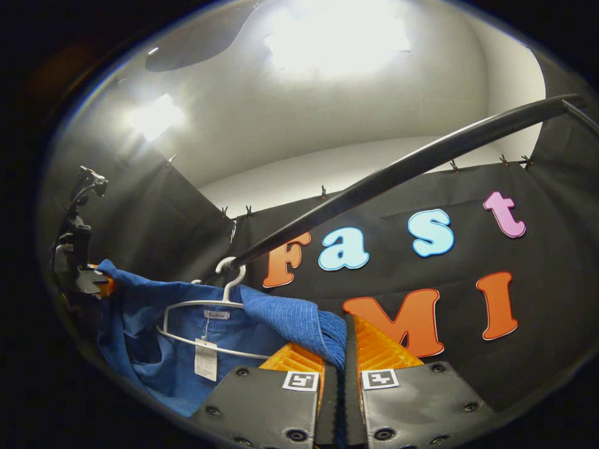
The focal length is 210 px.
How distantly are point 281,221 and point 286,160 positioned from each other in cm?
129.2

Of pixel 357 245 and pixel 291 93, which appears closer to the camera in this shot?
pixel 357 245

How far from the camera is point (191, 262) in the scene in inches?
39.64

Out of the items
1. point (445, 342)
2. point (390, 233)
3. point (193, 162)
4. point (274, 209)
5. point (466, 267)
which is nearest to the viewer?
point (445, 342)

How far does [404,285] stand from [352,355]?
73.2 centimetres

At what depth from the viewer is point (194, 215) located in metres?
1.14

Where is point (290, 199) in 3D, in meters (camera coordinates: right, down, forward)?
(-0.084, -0.253, 1.770)

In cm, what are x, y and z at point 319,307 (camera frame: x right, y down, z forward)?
(7.6, 40.7, 80.3)

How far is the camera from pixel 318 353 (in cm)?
8.7

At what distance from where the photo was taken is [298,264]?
3.262 feet

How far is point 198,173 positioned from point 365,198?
280.3 cm

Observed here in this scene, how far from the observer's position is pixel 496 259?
50.3 centimetres

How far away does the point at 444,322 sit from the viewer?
0.50 meters

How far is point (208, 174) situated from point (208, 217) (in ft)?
5.04

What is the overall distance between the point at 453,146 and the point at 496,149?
211.4 centimetres

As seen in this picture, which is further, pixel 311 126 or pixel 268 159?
pixel 268 159

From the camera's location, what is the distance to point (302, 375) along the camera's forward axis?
0.07 m

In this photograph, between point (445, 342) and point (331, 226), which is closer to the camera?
point (445, 342)

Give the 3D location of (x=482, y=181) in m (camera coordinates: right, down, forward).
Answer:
(0.969, -0.285, 0.721)

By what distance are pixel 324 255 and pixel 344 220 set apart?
0.791ft

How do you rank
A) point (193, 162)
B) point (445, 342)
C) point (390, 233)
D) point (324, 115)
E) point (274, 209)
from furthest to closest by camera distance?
1. point (193, 162)
2. point (324, 115)
3. point (274, 209)
4. point (390, 233)
5. point (445, 342)

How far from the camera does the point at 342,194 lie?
0.538 ft

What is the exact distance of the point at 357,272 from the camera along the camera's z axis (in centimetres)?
81.4
